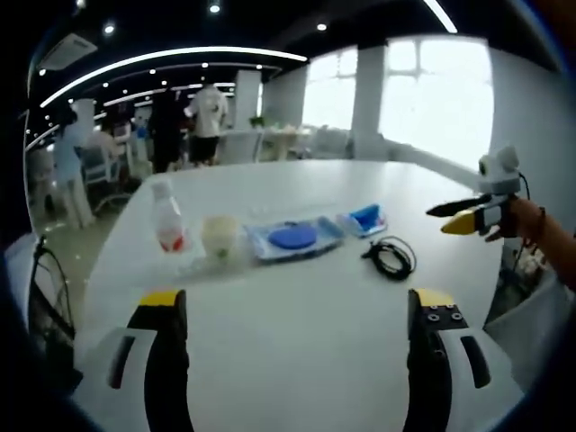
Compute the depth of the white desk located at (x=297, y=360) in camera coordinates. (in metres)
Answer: approx. 0.19 meters
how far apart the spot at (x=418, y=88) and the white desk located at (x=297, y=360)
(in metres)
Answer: approx. 2.94 meters
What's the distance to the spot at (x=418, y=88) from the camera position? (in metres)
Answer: approx. 1.77 meters
